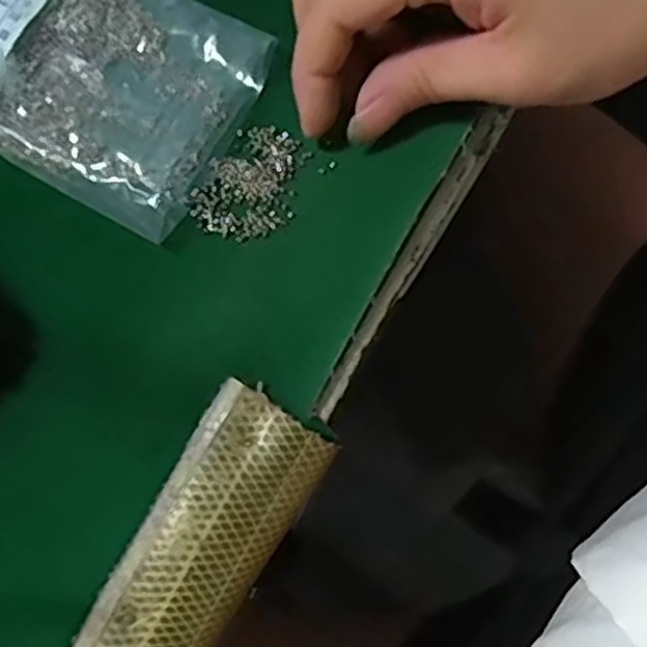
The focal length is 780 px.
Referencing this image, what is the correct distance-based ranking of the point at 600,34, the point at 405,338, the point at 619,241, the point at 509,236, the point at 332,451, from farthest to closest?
the point at 405,338 > the point at 509,236 > the point at 619,241 > the point at 332,451 > the point at 600,34

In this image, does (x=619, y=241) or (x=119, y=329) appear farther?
(x=619, y=241)

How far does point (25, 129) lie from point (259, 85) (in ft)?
0.259

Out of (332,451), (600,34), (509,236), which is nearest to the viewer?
(600,34)

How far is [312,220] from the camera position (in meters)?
0.263

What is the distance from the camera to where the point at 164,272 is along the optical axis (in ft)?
0.869

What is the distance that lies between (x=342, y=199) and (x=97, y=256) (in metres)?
0.084

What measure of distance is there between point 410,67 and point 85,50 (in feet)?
0.376

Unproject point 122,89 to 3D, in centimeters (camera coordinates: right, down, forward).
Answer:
(-6.8, -8.0, 27.7)

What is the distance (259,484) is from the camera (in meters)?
0.245

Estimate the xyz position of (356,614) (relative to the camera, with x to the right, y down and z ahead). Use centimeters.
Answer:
(4.0, 36.0, 95.2)

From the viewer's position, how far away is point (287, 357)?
252 millimetres

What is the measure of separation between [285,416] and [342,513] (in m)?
0.757

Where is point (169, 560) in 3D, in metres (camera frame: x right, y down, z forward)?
(-0.047, 0.072, 0.238)

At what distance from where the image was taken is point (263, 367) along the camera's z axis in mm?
252

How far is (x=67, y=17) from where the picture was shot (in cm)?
27.7

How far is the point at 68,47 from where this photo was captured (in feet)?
0.906

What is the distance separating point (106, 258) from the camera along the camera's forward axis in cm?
26.7

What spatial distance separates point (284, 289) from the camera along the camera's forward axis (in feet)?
0.845

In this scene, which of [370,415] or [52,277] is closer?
[52,277]

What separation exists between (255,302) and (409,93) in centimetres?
8.2

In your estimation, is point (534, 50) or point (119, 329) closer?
point (534, 50)
